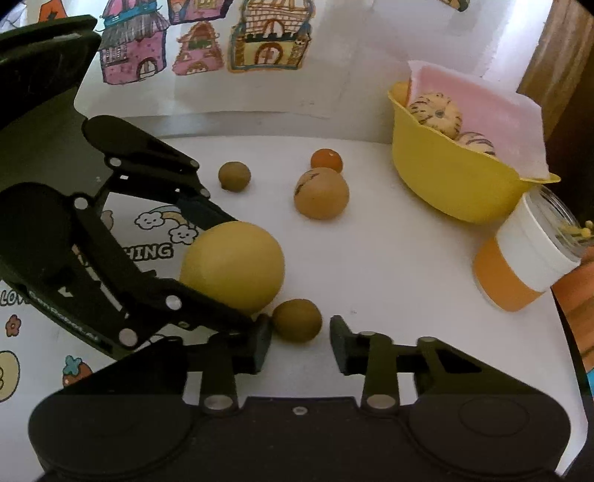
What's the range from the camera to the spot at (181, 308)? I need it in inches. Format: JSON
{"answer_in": 4.4}

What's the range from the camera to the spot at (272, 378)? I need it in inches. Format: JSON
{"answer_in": 5.9}

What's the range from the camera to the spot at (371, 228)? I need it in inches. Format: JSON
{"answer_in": 9.5}

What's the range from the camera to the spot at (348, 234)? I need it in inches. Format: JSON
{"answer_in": 9.1}

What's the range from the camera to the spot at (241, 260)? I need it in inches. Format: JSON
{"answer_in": 5.2}

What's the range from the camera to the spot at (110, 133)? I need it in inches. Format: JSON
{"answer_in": 5.0}

